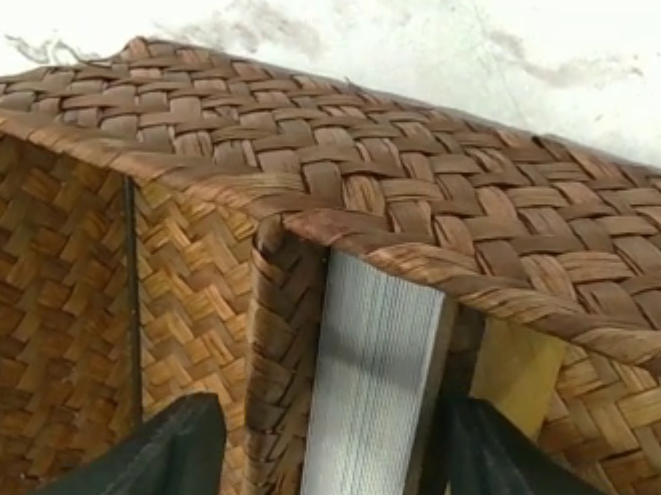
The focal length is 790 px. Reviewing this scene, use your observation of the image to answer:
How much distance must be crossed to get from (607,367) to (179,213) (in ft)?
0.445

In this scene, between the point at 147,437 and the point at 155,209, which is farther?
the point at 155,209

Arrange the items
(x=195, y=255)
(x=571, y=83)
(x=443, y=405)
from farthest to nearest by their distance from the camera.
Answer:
(x=195, y=255), (x=571, y=83), (x=443, y=405)

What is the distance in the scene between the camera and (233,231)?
23.9 centimetres

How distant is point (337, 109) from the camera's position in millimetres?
185

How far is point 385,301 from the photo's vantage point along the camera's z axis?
5.78 inches

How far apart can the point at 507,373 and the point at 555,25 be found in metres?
0.078

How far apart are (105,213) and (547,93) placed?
0.135 m

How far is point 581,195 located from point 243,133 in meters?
0.069

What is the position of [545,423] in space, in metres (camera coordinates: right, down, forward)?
(0.055, 0.045, 0.197)

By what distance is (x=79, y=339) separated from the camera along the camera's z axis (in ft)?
0.816

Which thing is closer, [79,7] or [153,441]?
[153,441]

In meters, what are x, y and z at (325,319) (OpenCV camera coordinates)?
(-0.001, 0.014, 0.156)

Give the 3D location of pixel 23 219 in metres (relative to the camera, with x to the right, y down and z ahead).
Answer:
(-0.083, -0.007, 0.217)

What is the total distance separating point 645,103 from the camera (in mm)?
171

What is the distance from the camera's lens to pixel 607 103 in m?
0.175

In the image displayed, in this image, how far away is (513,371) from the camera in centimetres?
16.7

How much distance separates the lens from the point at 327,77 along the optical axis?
211 mm

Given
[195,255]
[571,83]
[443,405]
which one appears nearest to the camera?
[443,405]

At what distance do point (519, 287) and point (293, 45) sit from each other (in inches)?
4.79

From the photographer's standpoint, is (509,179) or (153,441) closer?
(153,441)

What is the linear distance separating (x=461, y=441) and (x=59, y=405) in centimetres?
16.3

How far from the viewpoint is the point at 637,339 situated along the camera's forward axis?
0.342 ft
